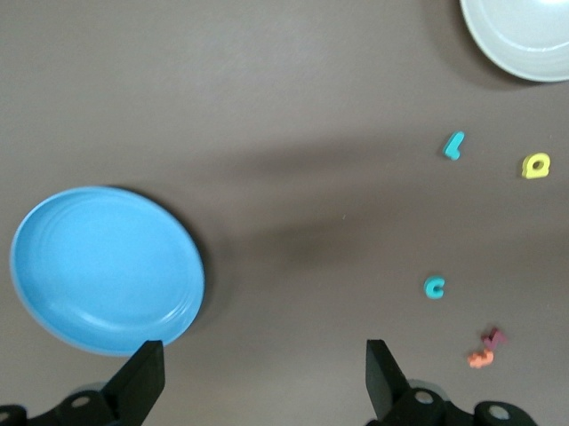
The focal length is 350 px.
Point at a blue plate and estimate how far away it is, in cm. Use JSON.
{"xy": [108, 270], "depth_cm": 38.0}
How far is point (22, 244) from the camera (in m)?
0.352
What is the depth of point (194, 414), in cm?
45.7
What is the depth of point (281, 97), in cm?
33.5
